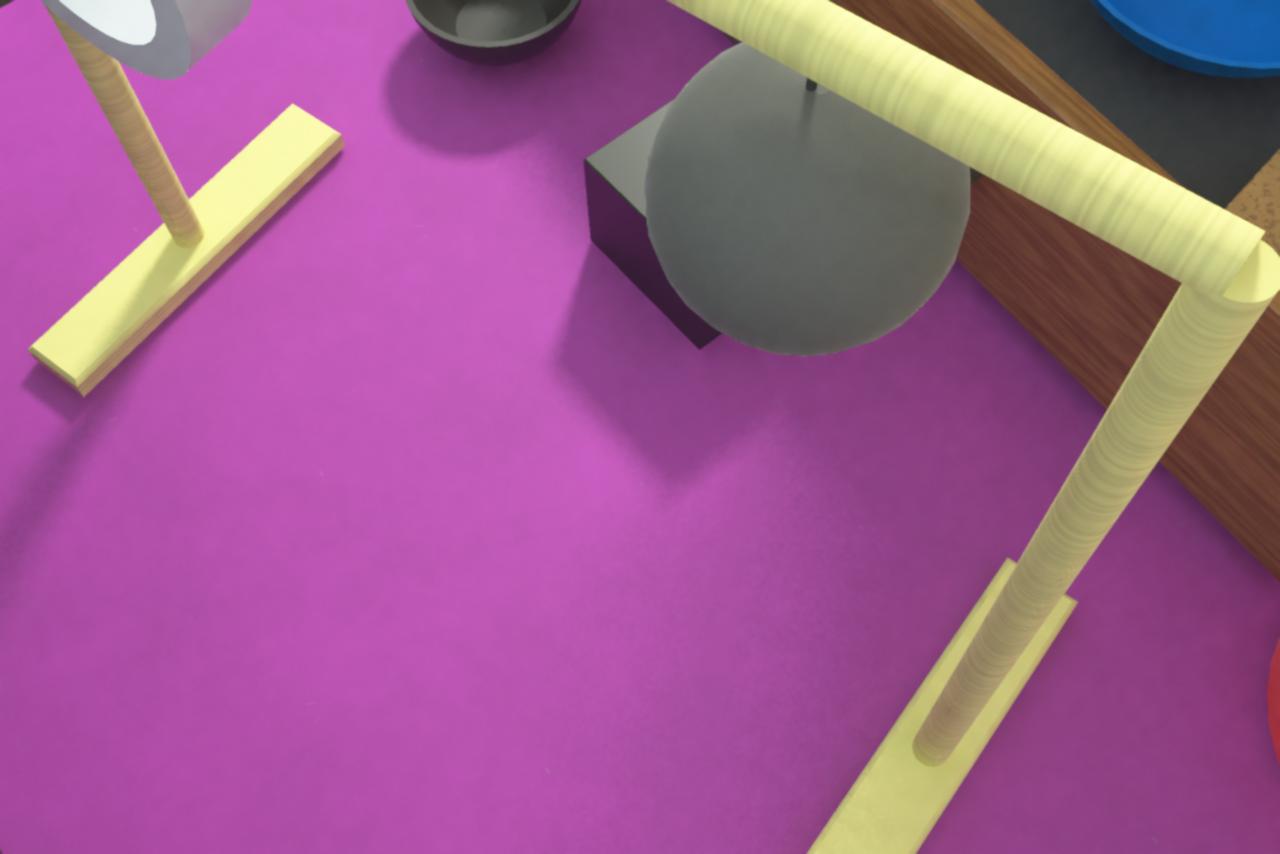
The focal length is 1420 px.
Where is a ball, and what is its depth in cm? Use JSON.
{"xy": [797, 209], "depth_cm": 26.1}
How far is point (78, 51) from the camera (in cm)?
49.8
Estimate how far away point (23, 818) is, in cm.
50.9
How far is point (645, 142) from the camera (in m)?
0.569
